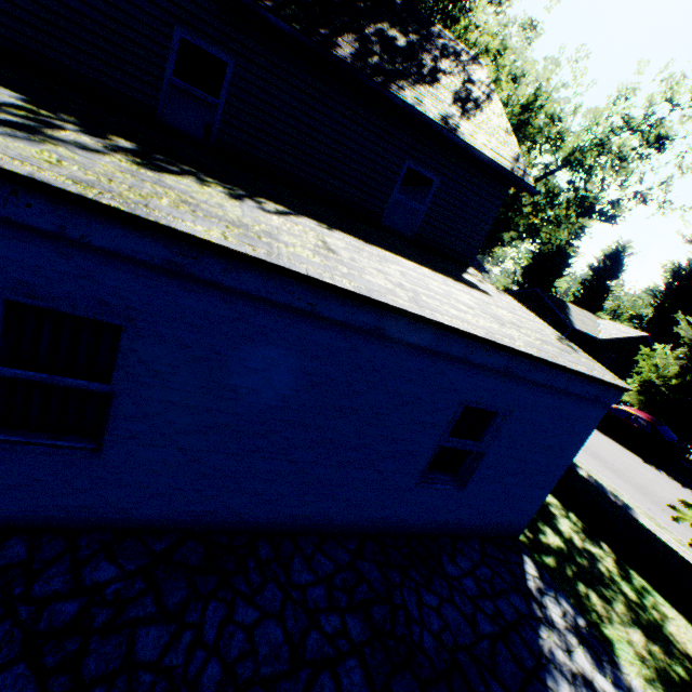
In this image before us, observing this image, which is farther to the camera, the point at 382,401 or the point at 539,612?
the point at 539,612

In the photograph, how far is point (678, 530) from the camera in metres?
10.1

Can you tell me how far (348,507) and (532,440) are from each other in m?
3.18

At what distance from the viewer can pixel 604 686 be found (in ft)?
14.8

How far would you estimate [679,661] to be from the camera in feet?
17.8

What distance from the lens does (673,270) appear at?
38.4 meters

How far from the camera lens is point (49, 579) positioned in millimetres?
3275

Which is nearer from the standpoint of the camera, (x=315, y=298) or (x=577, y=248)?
(x=315, y=298)

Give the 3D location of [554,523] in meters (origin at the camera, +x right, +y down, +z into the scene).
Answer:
(4.66, 3.98, 7.74)

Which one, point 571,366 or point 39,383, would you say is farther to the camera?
point 571,366

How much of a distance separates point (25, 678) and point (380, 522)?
3.99 m

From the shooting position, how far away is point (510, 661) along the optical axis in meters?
4.32

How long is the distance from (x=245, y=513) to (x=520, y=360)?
4150 millimetres

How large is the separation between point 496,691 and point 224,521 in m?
3.69

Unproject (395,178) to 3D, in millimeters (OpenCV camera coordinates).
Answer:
(1170, -3972, 8227)

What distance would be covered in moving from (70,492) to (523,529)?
24.0 ft

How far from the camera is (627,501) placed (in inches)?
407

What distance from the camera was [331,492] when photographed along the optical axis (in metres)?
4.72

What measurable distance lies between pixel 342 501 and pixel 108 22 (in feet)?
28.2

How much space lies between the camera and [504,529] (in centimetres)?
649

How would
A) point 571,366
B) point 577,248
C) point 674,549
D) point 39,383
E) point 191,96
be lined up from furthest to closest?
point 577,248 > point 191,96 > point 674,549 > point 571,366 > point 39,383

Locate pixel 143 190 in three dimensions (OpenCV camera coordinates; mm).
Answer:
(-1848, -1415, 3154)

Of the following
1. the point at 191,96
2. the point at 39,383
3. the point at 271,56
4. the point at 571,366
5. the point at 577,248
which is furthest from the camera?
the point at 577,248
